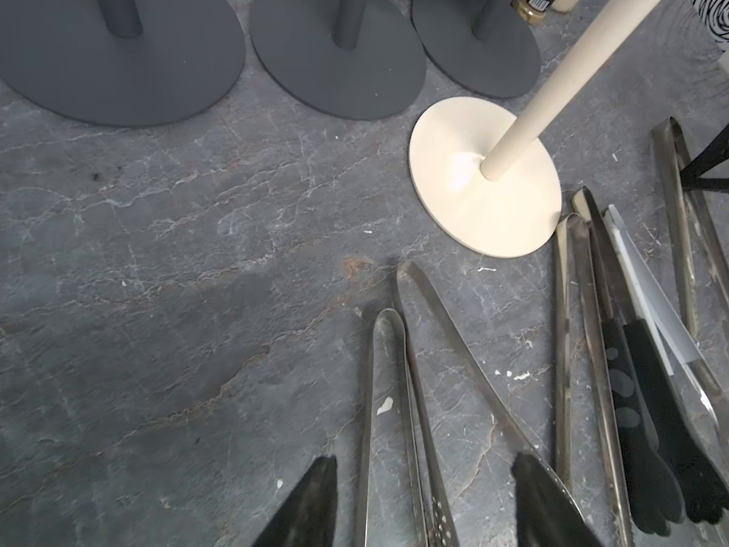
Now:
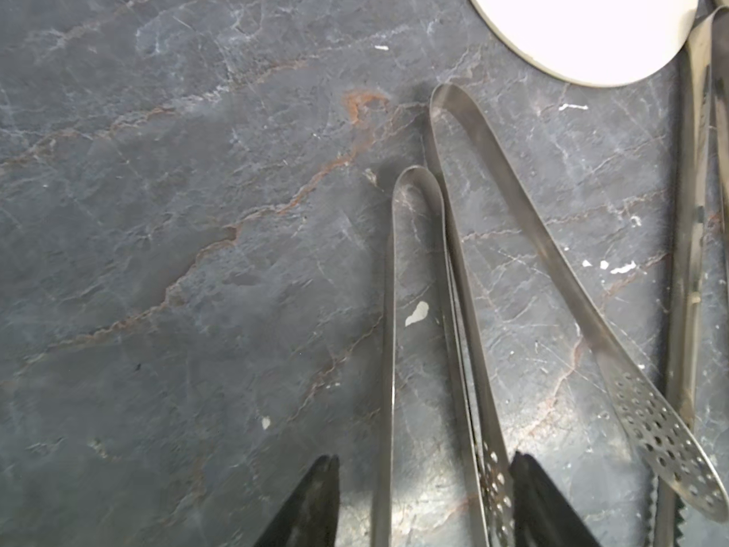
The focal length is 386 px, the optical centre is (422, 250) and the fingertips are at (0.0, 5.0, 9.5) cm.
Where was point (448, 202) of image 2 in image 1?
[407, 330]
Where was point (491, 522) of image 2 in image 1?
out of view
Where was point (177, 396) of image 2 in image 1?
[221, 463]
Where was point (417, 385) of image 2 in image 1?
[384, 457]
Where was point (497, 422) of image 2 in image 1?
[441, 480]
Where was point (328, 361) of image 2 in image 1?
[324, 439]
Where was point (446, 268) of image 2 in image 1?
[406, 374]
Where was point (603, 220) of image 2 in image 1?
[507, 343]
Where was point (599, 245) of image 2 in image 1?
[505, 360]
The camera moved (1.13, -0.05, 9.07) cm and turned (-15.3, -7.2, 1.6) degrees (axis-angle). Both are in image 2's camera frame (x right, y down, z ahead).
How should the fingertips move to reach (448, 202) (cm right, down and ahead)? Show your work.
In image 1: (407, 330)
Lens distortion: small, but non-square pixels can throw off triangulation
Depth ≈ 15.2 cm
Right of the camera = (x - centre x) · depth / focal length = (448 - 422) · 15.2 / 386 = 1.0 cm
Down from the camera = (y - centre y) · depth / focal length = (202 - 250) · 15.2 / 386 = -1.9 cm
Offset = (right, down, depth) - fingertips = (1.0, -1.9, 15.2) - (0.0, 5.0, 9.5) = (1.0, -6.9, 5.7) cm
Is that point where the fingertips would close? no
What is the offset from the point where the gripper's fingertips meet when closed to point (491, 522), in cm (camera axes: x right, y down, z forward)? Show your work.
In image 1: out of view, so can't triangulate
Depth ≈ 14.1 cm
Right of the camera ≈ 2.5 cm
Down from the camera ≈ 9.3 cm
Offset = (right, down, depth) - fingertips = (2.5, 9.3, 14.1) - (0.0, 5.0, 9.5) = (2.5, 4.3, 4.6) cm
Is that point where the fingertips would close? no
